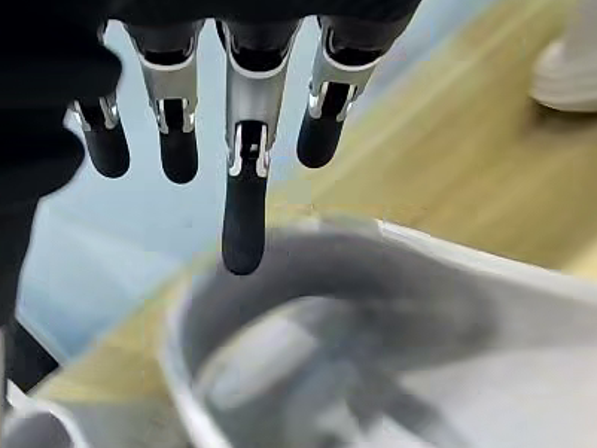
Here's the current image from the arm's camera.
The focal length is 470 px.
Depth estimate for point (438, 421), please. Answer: 7 inches.
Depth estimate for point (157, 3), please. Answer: 3 inches.
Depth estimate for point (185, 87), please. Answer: 6 inches.
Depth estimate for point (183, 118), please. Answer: 6 inches.
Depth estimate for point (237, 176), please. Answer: 6 inches.
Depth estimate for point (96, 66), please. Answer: 2 inches.
